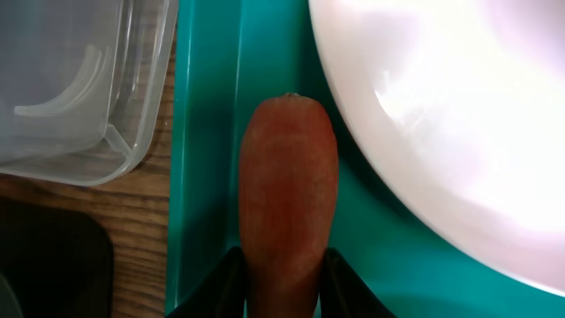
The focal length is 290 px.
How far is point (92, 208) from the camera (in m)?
0.116
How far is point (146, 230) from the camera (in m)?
0.115
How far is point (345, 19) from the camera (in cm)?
8.6
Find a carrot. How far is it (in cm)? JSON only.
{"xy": [289, 168], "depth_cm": 7.6}
